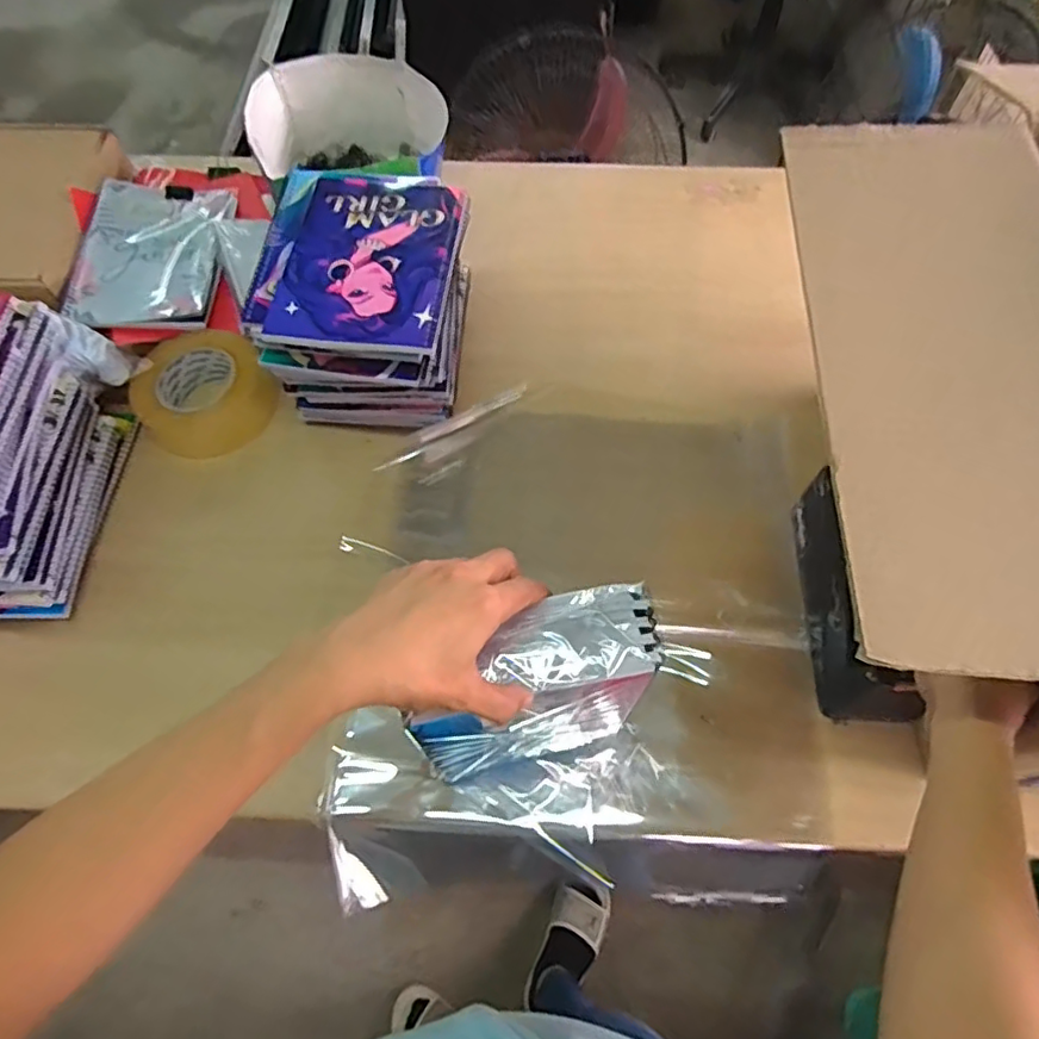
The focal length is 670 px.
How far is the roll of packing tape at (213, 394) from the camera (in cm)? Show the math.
Opposite edges: (128, 392), (279, 392)
True size ≈ 15.7 cm
Size in pixels = 279 − 128 = 151 px
Depth = focal length × true size / size in pixels = 670 × 15.7 / 151 = 69.7 cm
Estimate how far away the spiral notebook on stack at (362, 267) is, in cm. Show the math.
Opposite edges: (258, 337), (464, 197)
True size ≈ 22.1 cm
Size in pixels = √((464 − 258)² + (337 − 197)²) = 249 px
Depth = focal length × true size / size in pixels = 670 × 22.1 / 249 = 59.5 cm
